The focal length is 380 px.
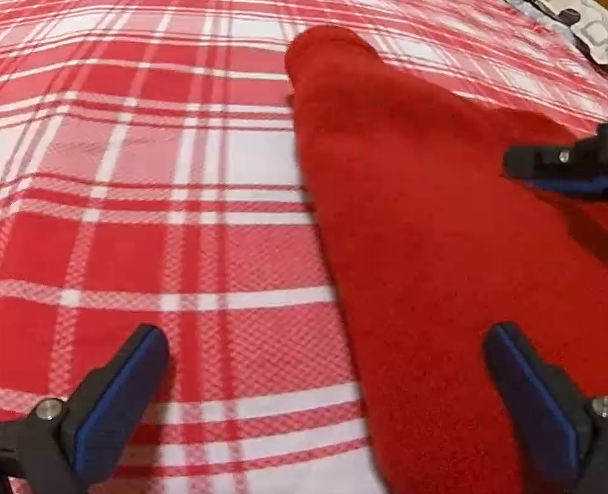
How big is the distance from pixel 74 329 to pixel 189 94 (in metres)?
0.152

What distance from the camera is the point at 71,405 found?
0.070 metres

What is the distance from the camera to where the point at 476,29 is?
487 mm

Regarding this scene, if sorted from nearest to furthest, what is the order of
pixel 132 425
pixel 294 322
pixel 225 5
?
pixel 132 425 → pixel 294 322 → pixel 225 5

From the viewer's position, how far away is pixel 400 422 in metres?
0.102

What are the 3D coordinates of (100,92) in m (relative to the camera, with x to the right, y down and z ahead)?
(-0.124, -0.089, 0.191)

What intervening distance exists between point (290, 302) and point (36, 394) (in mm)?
97

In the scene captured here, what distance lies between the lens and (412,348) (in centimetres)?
10.8

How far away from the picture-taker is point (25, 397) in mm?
90

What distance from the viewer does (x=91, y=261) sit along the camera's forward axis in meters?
0.129

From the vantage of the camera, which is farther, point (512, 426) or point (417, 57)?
point (417, 57)

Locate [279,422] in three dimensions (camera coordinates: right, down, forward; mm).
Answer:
(-8, 55, 111)

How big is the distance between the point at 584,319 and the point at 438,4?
63.8cm

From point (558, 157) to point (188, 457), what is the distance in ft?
0.650

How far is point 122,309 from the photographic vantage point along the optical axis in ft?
0.397

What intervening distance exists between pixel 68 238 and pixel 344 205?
0.111m

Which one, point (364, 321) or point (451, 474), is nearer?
point (451, 474)

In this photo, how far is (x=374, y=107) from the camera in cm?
17.4

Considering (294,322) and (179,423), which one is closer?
(179,423)

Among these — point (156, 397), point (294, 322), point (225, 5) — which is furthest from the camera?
point (225, 5)

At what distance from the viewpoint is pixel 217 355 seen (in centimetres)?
12.1

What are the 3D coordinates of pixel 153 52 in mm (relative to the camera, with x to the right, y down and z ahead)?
(-109, -134, 227)

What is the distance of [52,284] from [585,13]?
45.42 inches
